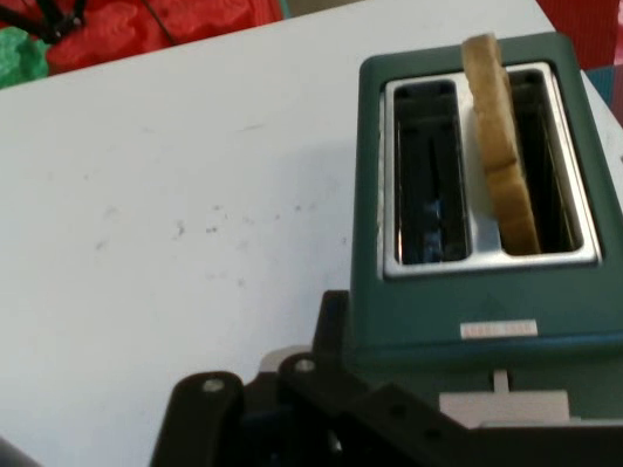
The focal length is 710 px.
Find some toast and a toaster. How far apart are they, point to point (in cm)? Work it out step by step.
Toast: at (500, 157), depth ≈ 30.9 cm
Toaster: at (505, 309), depth ≈ 29.2 cm
Difference in the image plane ≈ 6.3 cm
Depth difference = 30.9 - 29.2 = 1.7 cm
Distance = √(difference in the image plane² + depth difference²) = √(6.3² + 1.7²) = 6.5 cm
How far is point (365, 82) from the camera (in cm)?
41.4
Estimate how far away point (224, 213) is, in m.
0.576
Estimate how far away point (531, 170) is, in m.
0.405
